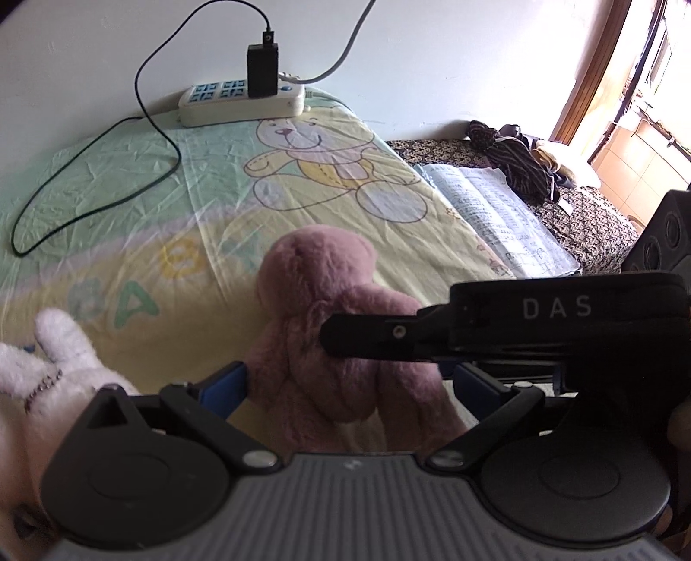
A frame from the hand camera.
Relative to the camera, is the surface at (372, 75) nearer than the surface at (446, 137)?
Yep
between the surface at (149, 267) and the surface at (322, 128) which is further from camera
The surface at (322, 128), it's more distant.
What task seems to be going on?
Picking up a stuffed toy
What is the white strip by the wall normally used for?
Powering several electrical devices
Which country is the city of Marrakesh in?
Morocco
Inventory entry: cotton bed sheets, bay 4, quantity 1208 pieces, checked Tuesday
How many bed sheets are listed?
1208 pieces
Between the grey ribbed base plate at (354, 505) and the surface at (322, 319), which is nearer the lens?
The grey ribbed base plate at (354, 505) is nearer.
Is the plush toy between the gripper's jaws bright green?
No, it is a dusty pink or mauve colour.
